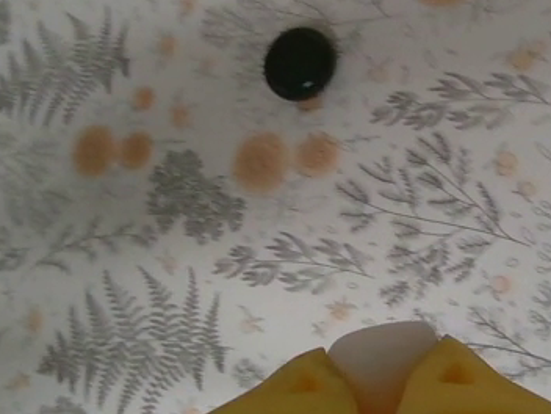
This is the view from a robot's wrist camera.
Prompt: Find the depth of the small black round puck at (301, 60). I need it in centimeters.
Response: Approximately 39.0 centimeters.

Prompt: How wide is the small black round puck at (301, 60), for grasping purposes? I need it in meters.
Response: My estimate is 0.047 meters.

